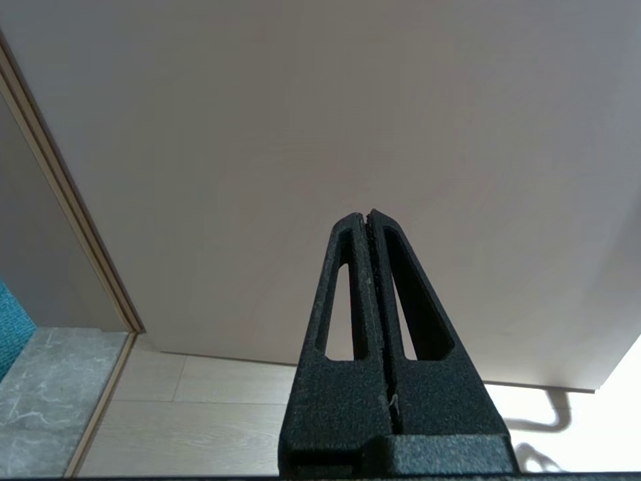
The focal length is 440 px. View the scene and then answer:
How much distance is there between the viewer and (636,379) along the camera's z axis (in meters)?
0.875

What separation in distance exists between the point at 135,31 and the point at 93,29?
0.053 m

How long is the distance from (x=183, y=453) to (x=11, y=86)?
654 mm

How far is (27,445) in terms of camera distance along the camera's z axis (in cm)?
79.0

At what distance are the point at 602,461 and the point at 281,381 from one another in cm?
61.2

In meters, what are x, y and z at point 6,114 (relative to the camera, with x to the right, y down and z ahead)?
(-0.451, -0.181, 0.626)

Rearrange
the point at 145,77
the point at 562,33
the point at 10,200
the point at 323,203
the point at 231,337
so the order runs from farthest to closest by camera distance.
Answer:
the point at 231,337 → the point at 10,200 → the point at 323,203 → the point at 145,77 → the point at 562,33

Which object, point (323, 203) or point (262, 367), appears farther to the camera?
point (262, 367)

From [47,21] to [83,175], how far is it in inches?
8.63

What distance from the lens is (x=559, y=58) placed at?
1.542ft

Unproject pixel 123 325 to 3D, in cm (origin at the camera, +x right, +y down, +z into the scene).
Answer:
(-43.6, 18.9, 95.7)

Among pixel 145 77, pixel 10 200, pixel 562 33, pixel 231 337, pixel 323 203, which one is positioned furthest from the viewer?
pixel 231 337

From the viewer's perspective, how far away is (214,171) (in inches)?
24.65

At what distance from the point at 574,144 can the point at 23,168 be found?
0.802 meters

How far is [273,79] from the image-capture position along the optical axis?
20.80 inches

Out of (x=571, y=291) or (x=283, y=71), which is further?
(x=571, y=291)

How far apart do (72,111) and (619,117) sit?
0.696 meters

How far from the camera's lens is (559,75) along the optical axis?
1.581ft

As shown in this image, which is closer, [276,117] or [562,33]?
[562,33]

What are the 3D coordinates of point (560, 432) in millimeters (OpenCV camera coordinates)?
(456, 365, 802)

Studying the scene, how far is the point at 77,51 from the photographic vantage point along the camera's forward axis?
0.537 metres

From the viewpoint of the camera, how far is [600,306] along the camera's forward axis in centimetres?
70.0

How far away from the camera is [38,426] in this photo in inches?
32.14
